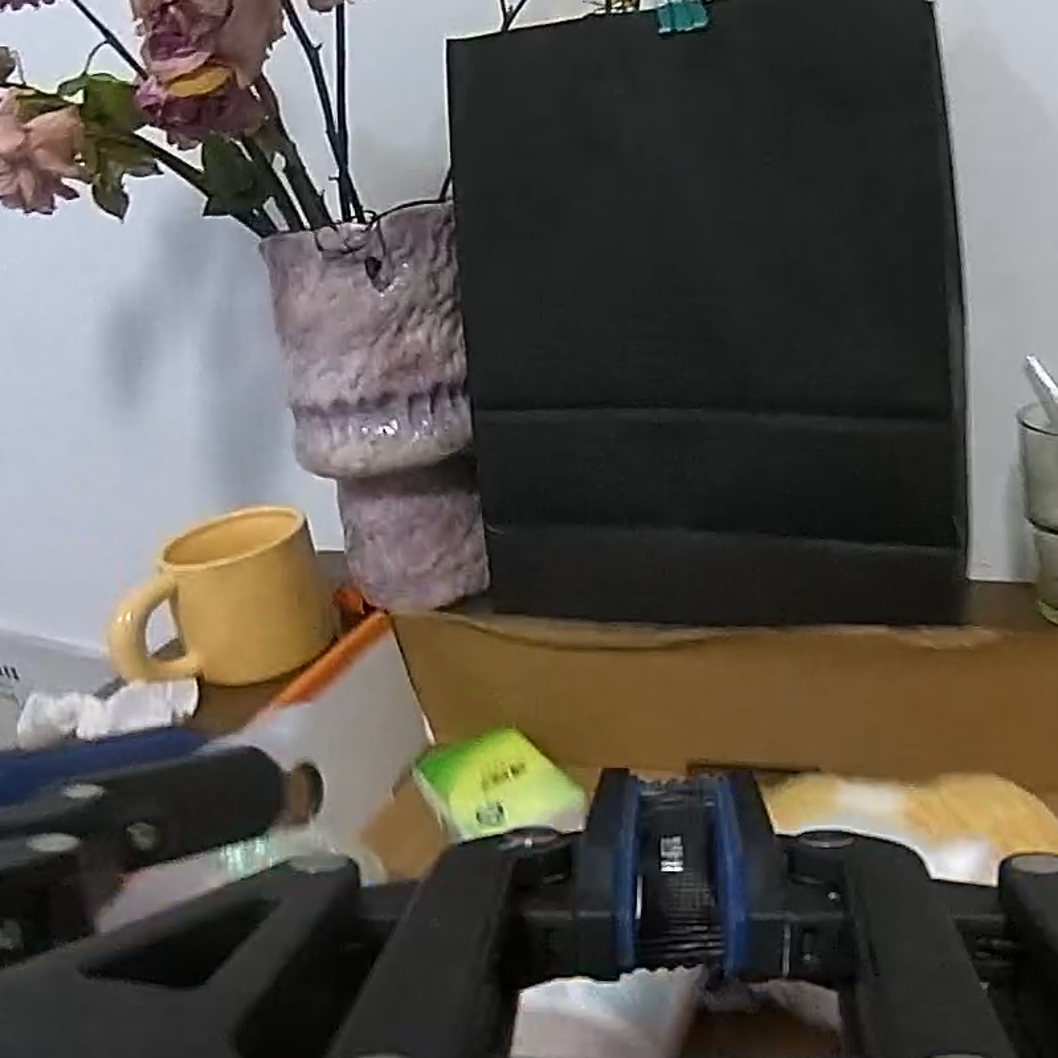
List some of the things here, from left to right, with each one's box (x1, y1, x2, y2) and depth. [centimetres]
white crumpled tissue: [16, 678, 199, 749], 46.5 cm
yellow mug: [106, 506, 336, 686], 51.6 cm
dried pink rose: [135, 66, 266, 146], 41.0 cm
ceramic flower vase: [261, 201, 489, 609], 52.1 cm

